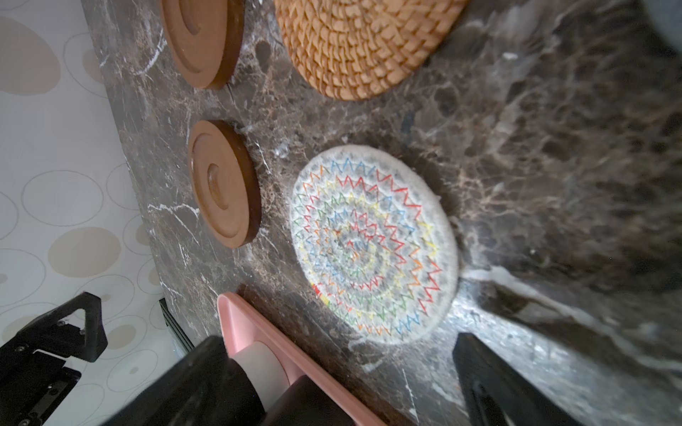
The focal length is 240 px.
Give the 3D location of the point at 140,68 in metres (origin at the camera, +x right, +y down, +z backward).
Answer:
(-0.246, -0.164, -0.292)

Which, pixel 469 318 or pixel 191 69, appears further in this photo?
pixel 191 69

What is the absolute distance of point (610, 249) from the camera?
0.074 meters

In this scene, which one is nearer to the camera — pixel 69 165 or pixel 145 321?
pixel 69 165

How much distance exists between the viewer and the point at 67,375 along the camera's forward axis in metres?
0.242

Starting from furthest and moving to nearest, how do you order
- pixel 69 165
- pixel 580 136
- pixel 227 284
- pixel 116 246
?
pixel 116 246
pixel 69 165
pixel 227 284
pixel 580 136

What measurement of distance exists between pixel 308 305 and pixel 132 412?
0.444 feet

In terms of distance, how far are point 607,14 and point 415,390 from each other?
0.169 m

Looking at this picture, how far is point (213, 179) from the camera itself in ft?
0.740

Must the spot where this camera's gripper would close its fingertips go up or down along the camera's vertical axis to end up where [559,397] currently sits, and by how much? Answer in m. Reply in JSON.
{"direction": "down", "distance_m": 0.017}

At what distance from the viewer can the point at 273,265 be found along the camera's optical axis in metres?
0.209

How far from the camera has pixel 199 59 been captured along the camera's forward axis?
180 millimetres

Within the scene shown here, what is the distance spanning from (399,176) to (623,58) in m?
0.069

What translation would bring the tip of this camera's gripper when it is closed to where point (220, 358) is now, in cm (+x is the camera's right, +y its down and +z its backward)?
(-4.5, 0.2, 0.4)

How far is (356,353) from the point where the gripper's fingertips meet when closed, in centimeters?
8.5

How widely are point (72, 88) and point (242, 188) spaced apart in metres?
0.526

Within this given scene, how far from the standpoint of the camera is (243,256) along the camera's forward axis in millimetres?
242

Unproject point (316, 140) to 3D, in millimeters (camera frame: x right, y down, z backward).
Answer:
(-14, -39, -140)

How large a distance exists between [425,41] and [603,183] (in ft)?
0.234

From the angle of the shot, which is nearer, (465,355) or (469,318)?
(465,355)

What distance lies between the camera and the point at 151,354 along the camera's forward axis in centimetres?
65.6

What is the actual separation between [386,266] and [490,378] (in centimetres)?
5.9

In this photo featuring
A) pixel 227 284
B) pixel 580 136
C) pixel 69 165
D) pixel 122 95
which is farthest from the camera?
pixel 69 165

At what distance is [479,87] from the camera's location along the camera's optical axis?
3.34 inches

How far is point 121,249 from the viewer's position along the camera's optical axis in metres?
0.551

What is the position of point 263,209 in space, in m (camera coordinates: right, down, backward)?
(-0.063, -0.001, -0.195)

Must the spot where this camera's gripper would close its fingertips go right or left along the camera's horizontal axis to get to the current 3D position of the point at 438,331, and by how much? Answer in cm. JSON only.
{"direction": "right", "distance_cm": 5.1}
